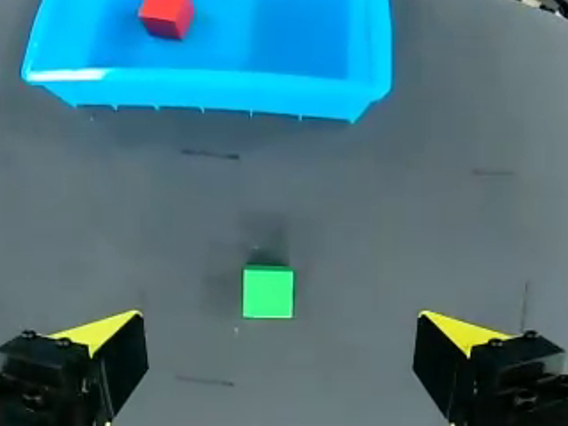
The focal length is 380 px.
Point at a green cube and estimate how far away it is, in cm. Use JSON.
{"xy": [268, 291], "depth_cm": 21.5}
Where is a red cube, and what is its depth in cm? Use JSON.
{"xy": [167, 9], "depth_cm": 22.9}
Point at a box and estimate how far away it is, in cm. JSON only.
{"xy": [203, 93], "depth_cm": 21.3}
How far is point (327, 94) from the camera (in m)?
0.20
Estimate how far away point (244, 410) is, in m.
0.23
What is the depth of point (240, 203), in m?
0.25
